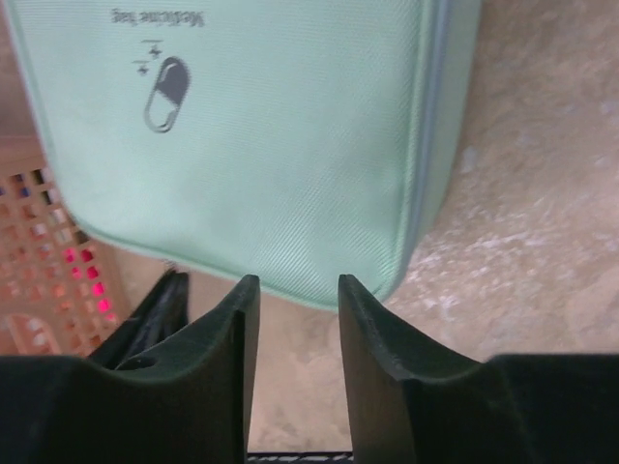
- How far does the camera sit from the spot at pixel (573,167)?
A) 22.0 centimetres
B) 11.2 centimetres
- A)
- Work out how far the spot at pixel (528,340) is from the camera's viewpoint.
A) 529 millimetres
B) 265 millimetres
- B)
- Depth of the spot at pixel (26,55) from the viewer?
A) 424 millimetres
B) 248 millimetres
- B)
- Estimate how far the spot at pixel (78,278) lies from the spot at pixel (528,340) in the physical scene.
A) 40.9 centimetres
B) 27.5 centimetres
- A)
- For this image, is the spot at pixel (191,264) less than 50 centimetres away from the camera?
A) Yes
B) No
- A)
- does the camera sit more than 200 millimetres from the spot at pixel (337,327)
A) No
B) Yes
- B)
